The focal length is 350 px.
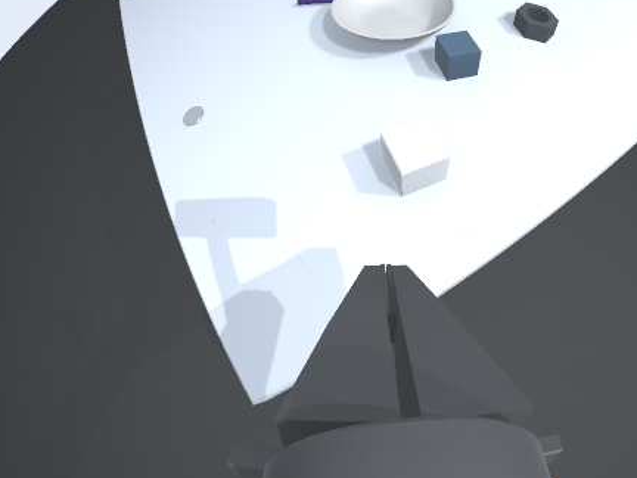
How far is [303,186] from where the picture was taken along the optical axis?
0.854 ft

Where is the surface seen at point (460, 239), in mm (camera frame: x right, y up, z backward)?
(95, 0, -221)

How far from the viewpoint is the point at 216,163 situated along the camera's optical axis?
28.8 cm

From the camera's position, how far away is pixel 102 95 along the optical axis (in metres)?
1.501

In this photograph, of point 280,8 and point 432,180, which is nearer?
point 432,180

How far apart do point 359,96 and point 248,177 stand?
0.113 m

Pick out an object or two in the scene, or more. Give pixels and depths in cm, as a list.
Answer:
- bowl [394, 9]: 29.7 cm
- block [457, 55]: 23.3 cm
- cube [415, 155]: 20.9 cm
- nut [535, 28]: 24.2 cm
- bolt [316, 0]: 32.2 cm
- coin [193, 115]: 31.1 cm

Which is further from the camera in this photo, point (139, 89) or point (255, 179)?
point (139, 89)

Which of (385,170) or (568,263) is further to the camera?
(568,263)

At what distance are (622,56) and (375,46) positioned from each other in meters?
0.267

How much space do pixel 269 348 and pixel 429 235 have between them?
0.133 meters

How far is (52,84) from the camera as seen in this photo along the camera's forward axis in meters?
1.780

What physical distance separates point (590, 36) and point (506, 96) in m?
0.159

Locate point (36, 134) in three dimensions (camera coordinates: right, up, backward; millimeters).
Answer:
(-1759, 639, -1621)

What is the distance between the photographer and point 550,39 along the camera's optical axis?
253 mm

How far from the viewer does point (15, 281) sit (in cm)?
129.1

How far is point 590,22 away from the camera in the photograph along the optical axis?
249 millimetres

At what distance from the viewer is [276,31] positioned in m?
0.328
